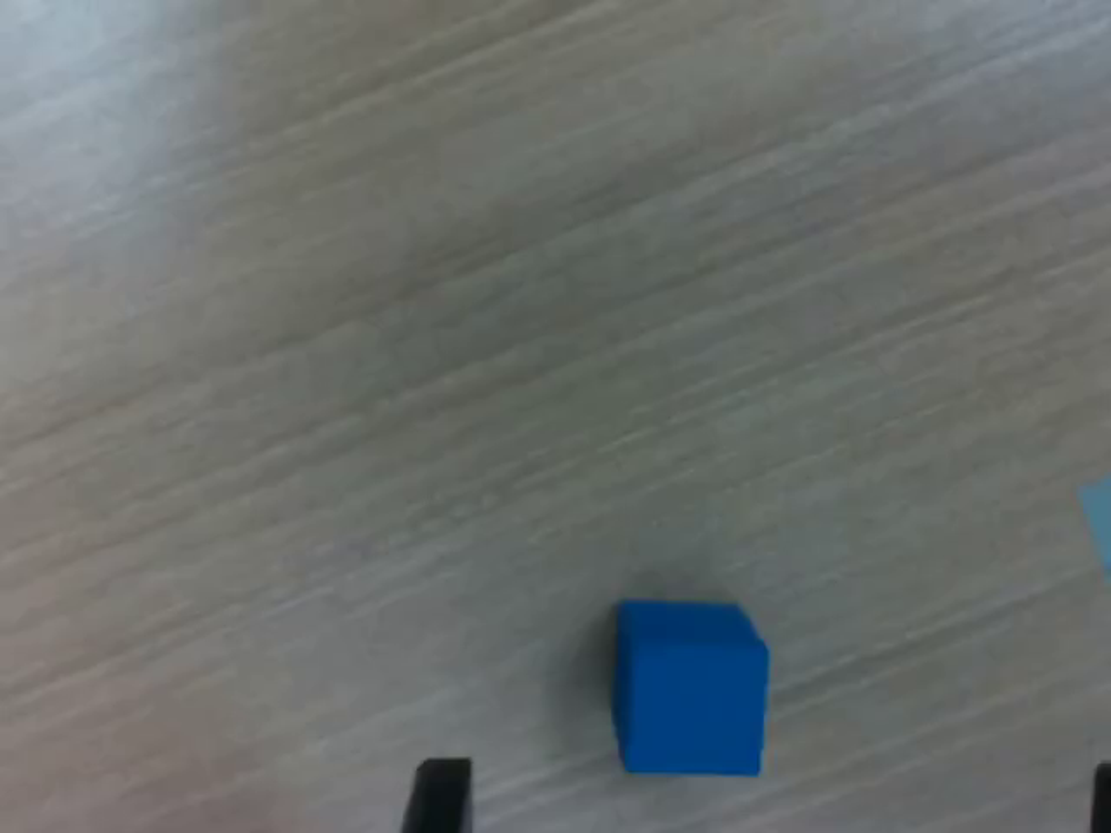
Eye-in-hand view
The camera is separated from the blue cube @ x=693, y=686 by 19 cm.
From the image, the width of the blue cube @ x=693, y=686 is estimated at 3 cm.
